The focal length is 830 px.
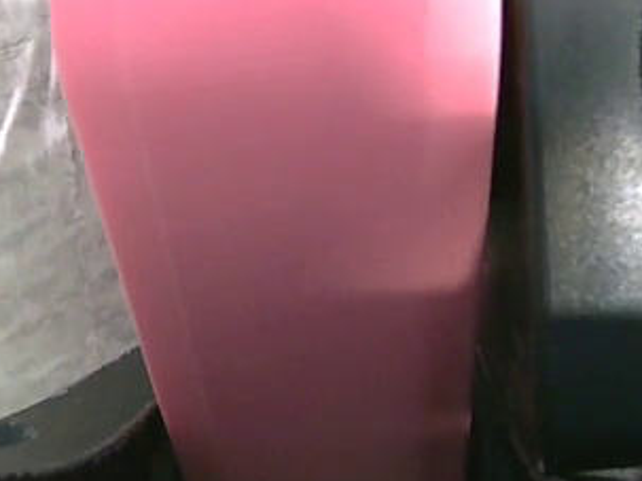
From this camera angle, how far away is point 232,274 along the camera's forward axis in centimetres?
7.3

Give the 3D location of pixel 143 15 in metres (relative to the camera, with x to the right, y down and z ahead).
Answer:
(-0.013, -0.016, 0.060)

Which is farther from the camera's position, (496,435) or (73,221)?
(73,221)

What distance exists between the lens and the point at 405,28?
61 mm

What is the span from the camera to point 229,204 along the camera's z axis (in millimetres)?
69

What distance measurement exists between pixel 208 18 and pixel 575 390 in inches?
1.65

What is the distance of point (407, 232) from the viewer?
0.070m

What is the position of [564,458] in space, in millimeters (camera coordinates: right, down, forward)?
(21, 18, 70)

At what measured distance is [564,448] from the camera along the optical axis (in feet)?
0.230

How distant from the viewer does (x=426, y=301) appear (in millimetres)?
74

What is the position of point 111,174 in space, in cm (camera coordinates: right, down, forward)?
(-1.7, -0.5, 6.7)

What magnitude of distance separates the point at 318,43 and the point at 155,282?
0.026 metres

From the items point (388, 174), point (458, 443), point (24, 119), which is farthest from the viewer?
point (24, 119)

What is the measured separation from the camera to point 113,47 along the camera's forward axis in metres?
0.061

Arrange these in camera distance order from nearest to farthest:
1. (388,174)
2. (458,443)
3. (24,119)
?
(388,174)
(458,443)
(24,119)

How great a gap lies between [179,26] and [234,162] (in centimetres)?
1.2

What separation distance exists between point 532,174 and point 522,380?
0.063 feet

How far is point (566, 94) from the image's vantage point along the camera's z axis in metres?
0.067

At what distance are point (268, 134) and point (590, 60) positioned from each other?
27 millimetres

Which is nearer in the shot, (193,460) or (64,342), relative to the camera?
(193,460)

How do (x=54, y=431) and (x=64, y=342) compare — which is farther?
(x=64, y=342)

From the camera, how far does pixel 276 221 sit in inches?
2.74

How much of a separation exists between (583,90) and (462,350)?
0.091 feet
